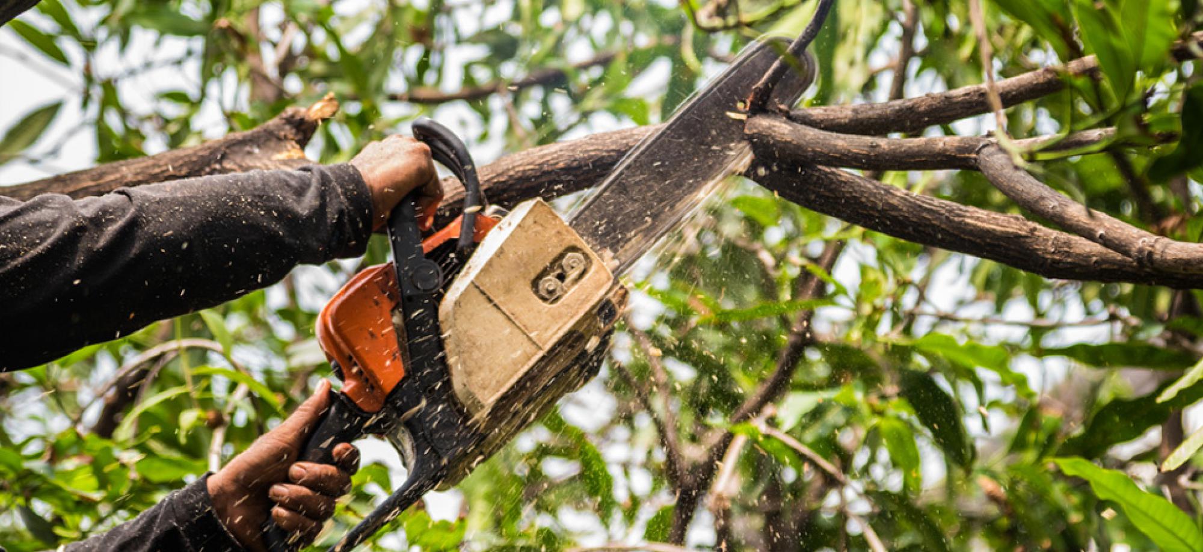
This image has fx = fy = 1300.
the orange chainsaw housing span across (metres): 0.10
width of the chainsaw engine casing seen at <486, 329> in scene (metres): 0.22
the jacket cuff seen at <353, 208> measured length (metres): 0.10
